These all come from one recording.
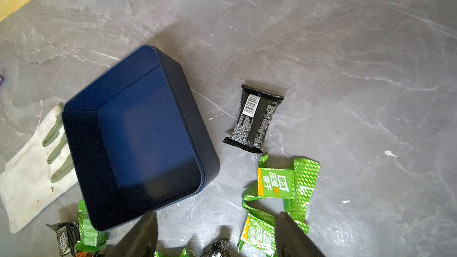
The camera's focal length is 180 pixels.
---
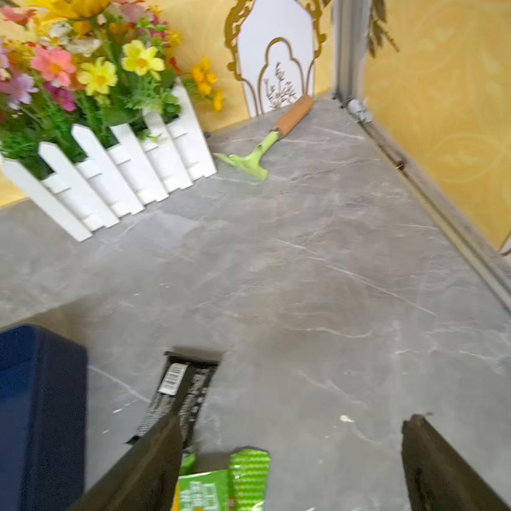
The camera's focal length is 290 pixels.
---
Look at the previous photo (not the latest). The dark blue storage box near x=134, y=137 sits 23.7 centimeters from the gripper's fingertips.
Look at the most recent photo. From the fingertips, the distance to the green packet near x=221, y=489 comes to 17.3 centimeters.
